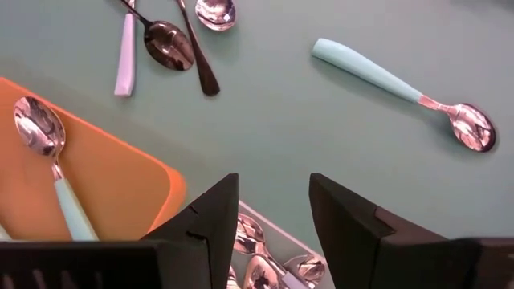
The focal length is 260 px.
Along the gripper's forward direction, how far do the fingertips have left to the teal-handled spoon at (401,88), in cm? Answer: 15.4
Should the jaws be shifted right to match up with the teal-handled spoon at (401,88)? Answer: Yes.
